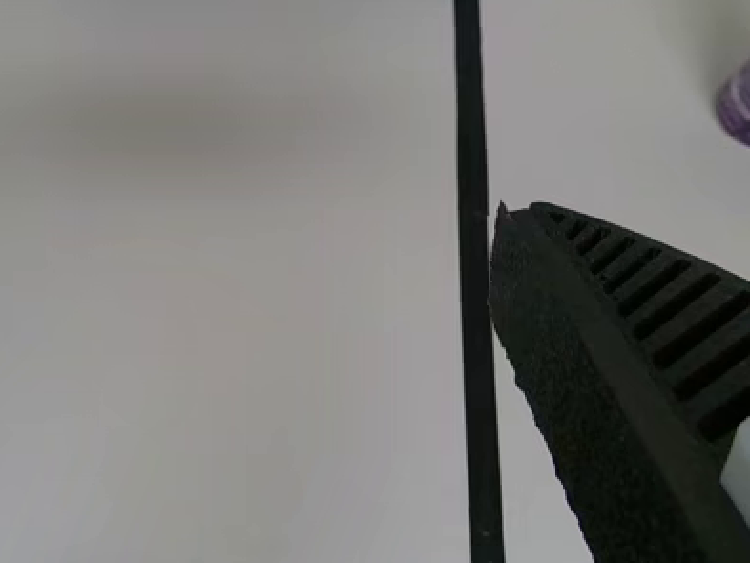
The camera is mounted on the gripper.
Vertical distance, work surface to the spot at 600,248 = 13.1 in
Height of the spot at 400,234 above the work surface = 0.0 in
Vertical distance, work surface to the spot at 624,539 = 13.7 in
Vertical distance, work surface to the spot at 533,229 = 13.0 in
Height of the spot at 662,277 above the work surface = 13.4 in
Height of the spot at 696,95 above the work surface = 0.0 in
